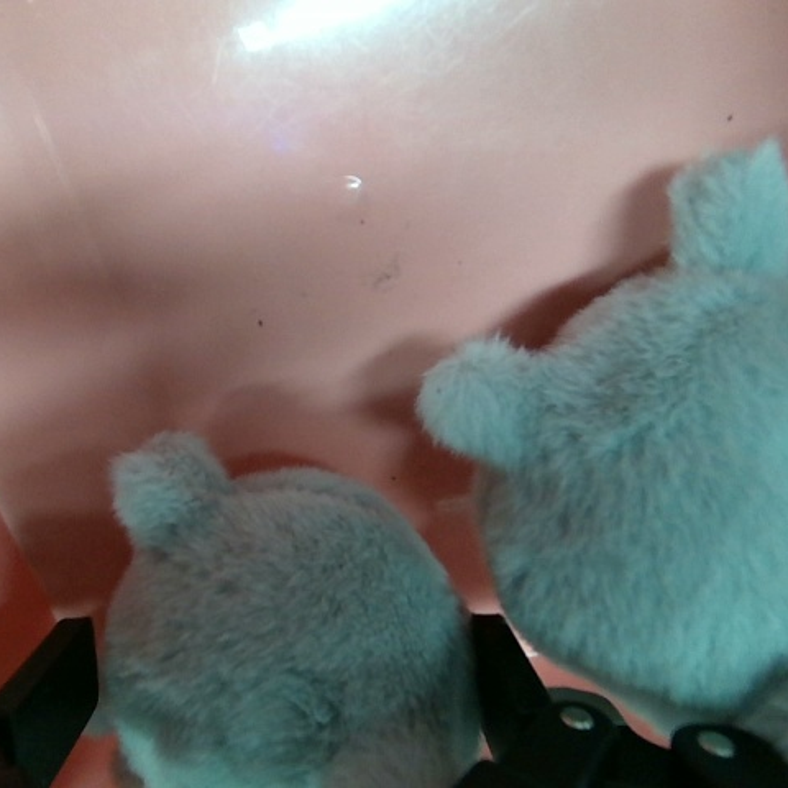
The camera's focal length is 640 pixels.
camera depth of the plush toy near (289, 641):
5in
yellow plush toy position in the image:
yellow plush toy not found
